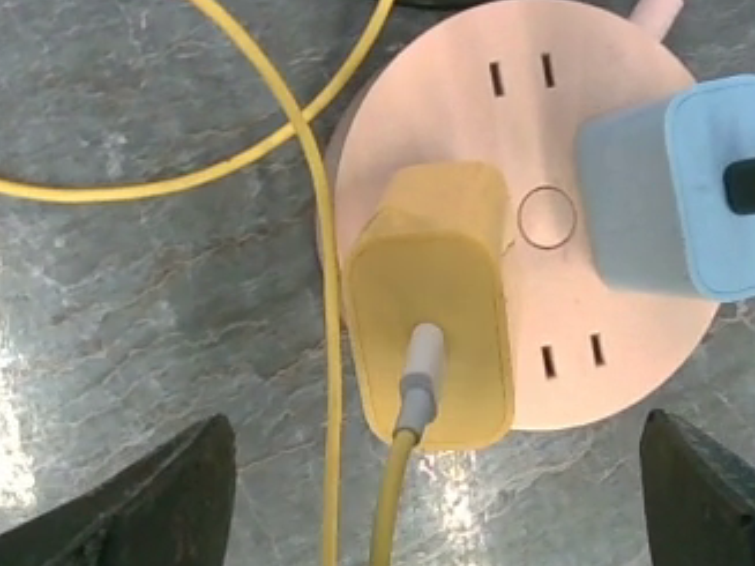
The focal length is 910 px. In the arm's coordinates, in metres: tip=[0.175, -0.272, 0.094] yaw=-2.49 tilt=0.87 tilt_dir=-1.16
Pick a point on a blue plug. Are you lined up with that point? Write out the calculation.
Blue plug: pixel (689, 218)
Going straight down, the gripper lands at: (418, 435)
Error right in the picture ≈ 0.053 m
Error up in the picture ≈ 0.039 m
Picture right, in the arm's axes = (cos(yaw), sin(yaw)) = (cos(-2.49), sin(-2.49)) = (-0.795, -0.606)
Picture up, in the arm's axes = (-sin(yaw), cos(yaw)) = (0.606, -0.795)
Move = error right × picture right + error up × picture up = 0.053 × (-0.795, -0.606) + 0.039 × (0.606, -0.795) = (-0.019, -0.063) m
New position = tip + move = (0.175, -0.272) + (-0.019, -0.063) = (0.156, -0.335) m
Distance to move = √((-0.019)² + (-0.063)²) = 0.066 m
Lined up (within 0.02 m)? 0.066 ≥ 0.02, so no
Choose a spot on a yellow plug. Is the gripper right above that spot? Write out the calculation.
Yellow plug: pixel (430, 329)
Going straight down, the gripper lands at: (418, 435)
Error right in the picture ≈ 0.000 m
Error up in the picture ≈ 0.019 m
Picture right, in the arm's axes = (cos(yaw), sin(yaw)) = (cos(-2.49), sin(-2.49)) = (-0.795, -0.606)
Picture up, in the arm's axes = (-sin(yaw), cos(yaw)) = (0.606, -0.795)
Move = error right × picture right + error up × picture up = 0.000 × (-0.795, -0.606) + 0.019 × (0.606, -0.795) = (0.012, -0.015) m
New position = tip + move = (0.175, -0.272) + (0.012, -0.015) = (0.187, -0.287) m
Distance to move = √(0.012² + (-0.015)²) = 0.019 m
Lined up (within 0.02 m)? 0.019 < 0.02, so yes
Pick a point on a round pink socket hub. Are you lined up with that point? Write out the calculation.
Round pink socket hub: pixel (555, 123)
Going straight down, the gripper lands at: (418, 435)
Error right in the picture ≈ 0.043 m
Error up in the picture ≈ 0.064 m
Picture right, in the arm's axes = (cos(yaw), sin(yaw)) = (cos(-2.49), sin(-2.49)) = (-0.795, -0.606)
Picture up, in the arm's axes = (-sin(yaw), cos(yaw)) = (0.606, -0.795)
Move = error right × picture right + error up × picture up = 0.043 × (-0.795, -0.606) + 0.064 × (0.606, -0.795) = (0.005, -0.077) m
New position = tip + move = (0.175, -0.272) + (0.005, -0.077) = (0.180, -0.349) m
Distance to move = √(0.005² + (-0.077)²) = 0.077 m
Lined up (within 0.02 m)? 0.077 ≥ 0.02, so no
